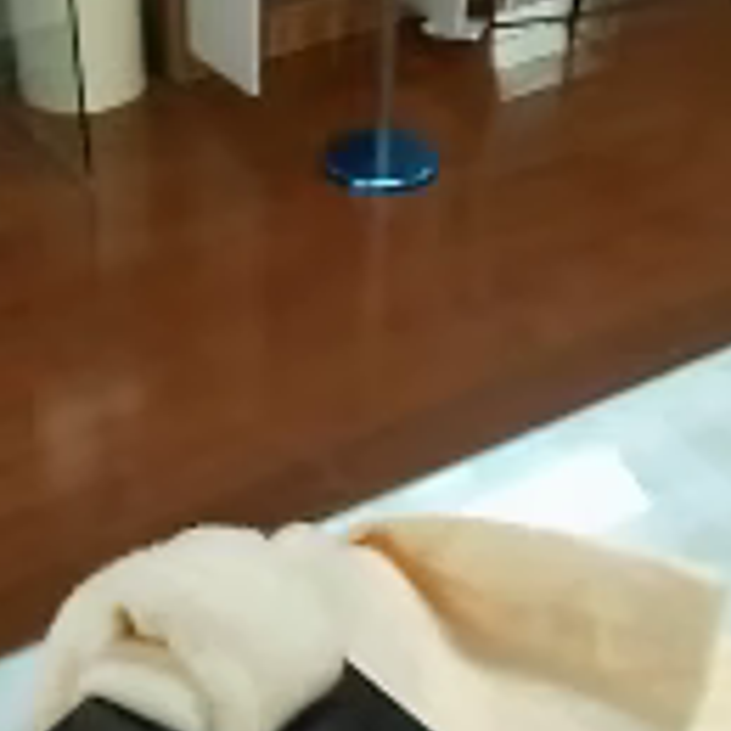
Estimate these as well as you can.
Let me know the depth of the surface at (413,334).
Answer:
Roughly 2.42 m
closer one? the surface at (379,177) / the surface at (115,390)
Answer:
The surface at (115,390)
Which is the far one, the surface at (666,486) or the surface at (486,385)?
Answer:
The surface at (486,385)
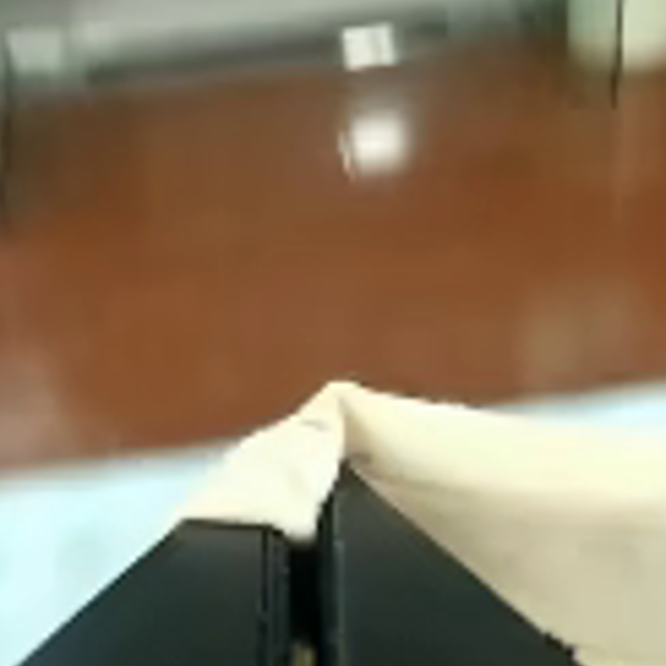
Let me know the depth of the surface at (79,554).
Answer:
Roughly 0.95 m
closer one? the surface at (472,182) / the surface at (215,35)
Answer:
The surface at (472,182)
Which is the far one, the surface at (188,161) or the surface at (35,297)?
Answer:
The surface at (188,161)
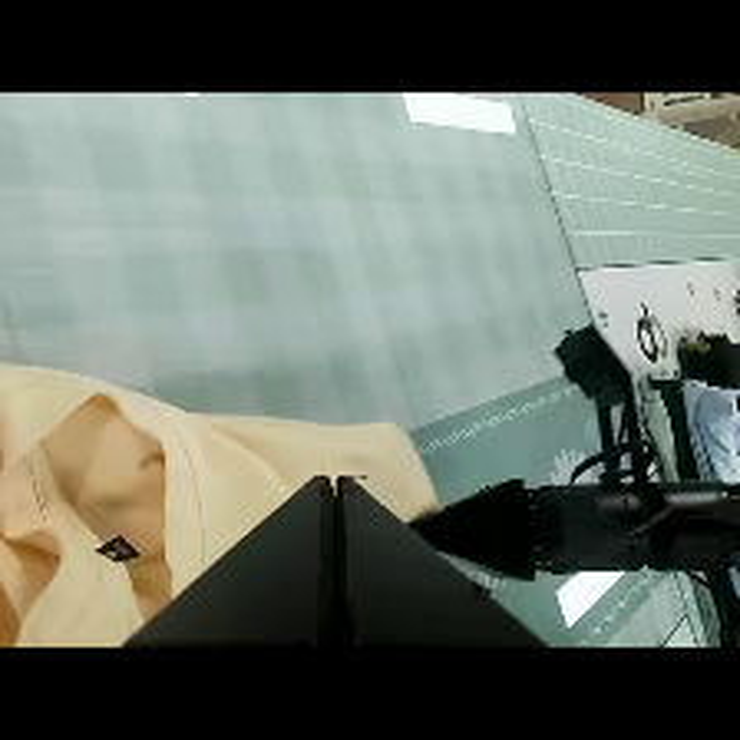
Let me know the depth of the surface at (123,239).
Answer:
Roughly 0.47 m
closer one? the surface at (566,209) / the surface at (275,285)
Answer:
The surface at (275,285)
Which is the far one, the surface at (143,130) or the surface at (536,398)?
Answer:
The surface at (536,398)
